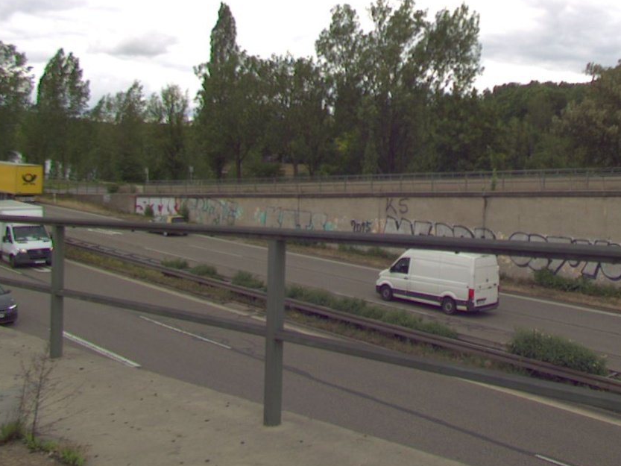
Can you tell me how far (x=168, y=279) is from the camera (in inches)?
1474

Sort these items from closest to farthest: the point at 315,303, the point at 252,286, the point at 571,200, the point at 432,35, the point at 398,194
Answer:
the point at 315,303 < the point at 252,286 < the point at 571,200 < the point at 398,194 < the point at 432,35

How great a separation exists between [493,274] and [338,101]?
39.5 meters

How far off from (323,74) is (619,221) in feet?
120

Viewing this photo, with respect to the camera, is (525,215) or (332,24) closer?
(525,215)

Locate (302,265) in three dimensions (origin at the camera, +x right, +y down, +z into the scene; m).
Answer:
(-0.39, 1.80, 45.05)

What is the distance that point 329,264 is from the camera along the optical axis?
4547cm

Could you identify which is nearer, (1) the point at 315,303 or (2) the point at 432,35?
(1) the point at 315,303

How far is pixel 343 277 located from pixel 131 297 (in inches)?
455

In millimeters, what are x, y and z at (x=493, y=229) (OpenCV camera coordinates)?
(9931, -169, 39815)

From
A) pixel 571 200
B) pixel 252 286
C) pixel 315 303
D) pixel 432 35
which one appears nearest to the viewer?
pixel 315 303

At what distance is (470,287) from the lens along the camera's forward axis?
1178 inches

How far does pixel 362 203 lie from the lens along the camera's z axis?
47.4 meters

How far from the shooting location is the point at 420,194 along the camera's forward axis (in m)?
43.5

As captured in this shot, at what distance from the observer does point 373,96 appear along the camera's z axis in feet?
199

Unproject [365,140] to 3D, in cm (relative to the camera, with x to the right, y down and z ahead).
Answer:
(515, -829, 6833)

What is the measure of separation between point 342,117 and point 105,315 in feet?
161

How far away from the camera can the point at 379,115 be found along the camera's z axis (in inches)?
2804

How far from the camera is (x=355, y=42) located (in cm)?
6622

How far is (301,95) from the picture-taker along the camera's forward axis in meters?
63.9

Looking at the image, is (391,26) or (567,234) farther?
(391,26)

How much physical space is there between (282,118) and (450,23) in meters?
16.5

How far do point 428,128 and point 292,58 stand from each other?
554 inches
